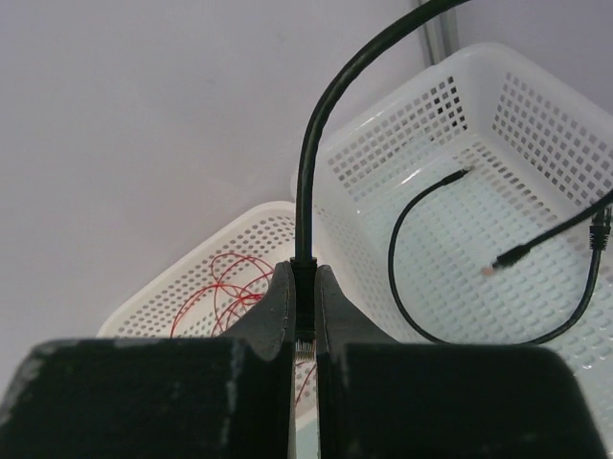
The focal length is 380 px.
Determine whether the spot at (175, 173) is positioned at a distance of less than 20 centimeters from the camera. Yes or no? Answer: no
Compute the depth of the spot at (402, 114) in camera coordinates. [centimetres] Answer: 41.6
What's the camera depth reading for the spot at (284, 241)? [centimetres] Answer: 49.1
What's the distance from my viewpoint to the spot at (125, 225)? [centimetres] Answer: 40.2
